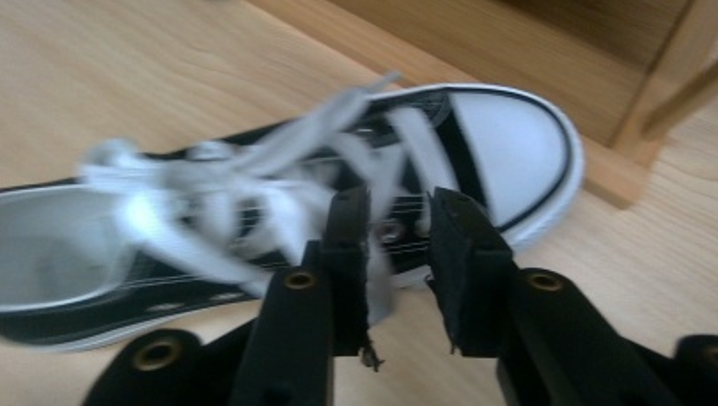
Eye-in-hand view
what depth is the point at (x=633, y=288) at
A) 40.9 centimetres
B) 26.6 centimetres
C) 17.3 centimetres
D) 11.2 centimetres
C

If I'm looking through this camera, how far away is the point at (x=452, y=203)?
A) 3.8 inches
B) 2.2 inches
A

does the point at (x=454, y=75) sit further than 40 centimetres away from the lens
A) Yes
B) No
B

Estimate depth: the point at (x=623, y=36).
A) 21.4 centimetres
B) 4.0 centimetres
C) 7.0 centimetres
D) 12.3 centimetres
A

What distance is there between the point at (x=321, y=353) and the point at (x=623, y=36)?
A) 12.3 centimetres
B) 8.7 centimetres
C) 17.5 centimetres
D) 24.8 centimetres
D

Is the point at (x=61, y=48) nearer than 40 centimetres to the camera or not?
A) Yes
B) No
A

